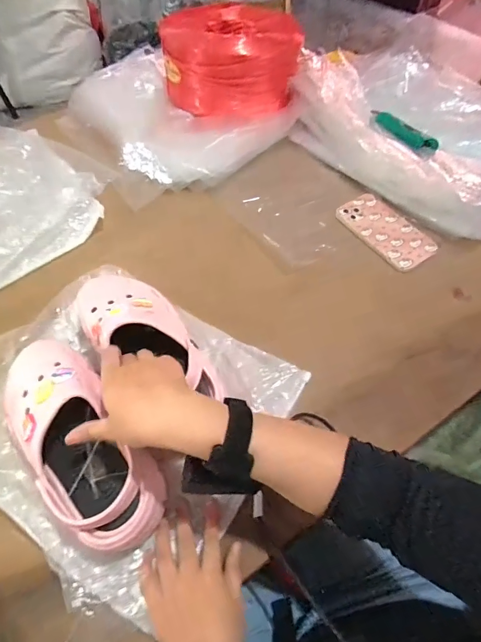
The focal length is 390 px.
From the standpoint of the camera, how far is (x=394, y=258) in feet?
1.944

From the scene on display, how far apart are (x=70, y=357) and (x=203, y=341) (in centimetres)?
17.1

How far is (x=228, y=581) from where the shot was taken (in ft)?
1.283

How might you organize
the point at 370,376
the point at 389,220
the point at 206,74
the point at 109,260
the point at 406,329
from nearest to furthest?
the point at 406,329, the point at 370,376, the point at 389,220, the point at 109,260, the point at 206,74

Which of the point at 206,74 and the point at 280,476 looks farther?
the point at 206,74

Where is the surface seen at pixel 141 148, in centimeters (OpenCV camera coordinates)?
(-18.0, -31.5, 71.6)

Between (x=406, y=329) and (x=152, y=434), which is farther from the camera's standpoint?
(x=406, y=329)

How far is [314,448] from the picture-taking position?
13.07 inches

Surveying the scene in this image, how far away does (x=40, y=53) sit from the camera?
66.03 inches

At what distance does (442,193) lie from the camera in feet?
1.886

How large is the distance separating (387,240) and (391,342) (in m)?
0.178

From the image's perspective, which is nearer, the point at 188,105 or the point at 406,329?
the point at 406,329

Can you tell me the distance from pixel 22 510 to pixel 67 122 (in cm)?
76.3

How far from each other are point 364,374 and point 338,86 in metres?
0.502

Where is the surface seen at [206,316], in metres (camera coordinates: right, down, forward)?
(-0.063, -0.009, 0.739)

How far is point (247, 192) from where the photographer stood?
69.0 centimetres

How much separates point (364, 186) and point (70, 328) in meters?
0.522

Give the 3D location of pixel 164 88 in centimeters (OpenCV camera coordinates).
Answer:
(-15.8, -48.0, 81.1)

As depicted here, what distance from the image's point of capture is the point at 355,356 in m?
0.590

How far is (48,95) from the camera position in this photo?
1784mm

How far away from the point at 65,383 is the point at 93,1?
84.27 inches

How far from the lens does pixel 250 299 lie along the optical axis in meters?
0.705

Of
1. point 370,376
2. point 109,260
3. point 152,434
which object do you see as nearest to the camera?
point 152,434
